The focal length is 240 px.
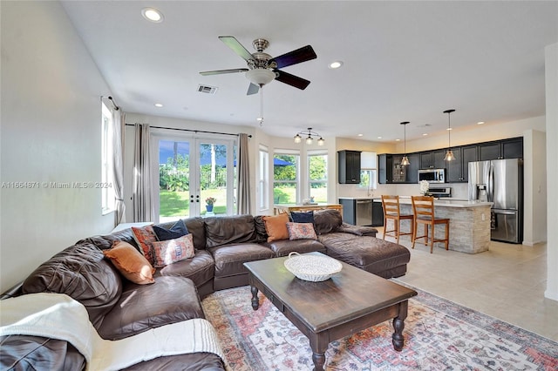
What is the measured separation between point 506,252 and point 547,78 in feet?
10.6

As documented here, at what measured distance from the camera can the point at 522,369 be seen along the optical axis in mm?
1601

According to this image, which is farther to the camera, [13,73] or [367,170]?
[367,170]

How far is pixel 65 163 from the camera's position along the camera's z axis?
200cm

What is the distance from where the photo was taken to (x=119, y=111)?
12.9ft

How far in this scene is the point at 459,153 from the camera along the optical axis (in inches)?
240

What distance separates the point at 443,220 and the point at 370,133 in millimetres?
2967

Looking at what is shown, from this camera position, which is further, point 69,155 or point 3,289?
point 69,155

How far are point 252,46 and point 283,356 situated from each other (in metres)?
2.75

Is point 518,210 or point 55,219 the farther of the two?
point 518,210

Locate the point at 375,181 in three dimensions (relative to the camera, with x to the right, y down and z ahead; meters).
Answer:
(3.11, -0.13, 7.71)

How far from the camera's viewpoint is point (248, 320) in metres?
2.21

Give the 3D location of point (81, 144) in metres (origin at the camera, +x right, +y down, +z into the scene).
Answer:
(-1.94, -0.41, 2.35)

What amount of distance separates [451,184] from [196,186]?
6.61 m

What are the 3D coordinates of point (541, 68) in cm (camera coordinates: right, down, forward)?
(312, -139, 284)

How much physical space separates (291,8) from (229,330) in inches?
107

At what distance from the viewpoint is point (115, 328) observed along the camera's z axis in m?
1.45

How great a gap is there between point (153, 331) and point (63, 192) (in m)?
1.42

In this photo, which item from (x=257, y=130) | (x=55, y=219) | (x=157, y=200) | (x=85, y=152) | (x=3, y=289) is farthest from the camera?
(x=257, y=130)

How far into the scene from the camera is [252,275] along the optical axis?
230 cm

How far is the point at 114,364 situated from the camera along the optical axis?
1108 millimetres

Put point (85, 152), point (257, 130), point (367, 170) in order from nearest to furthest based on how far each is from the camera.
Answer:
point (85, 152), point (257, 130), point (367, 170)

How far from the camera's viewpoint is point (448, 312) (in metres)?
2.31
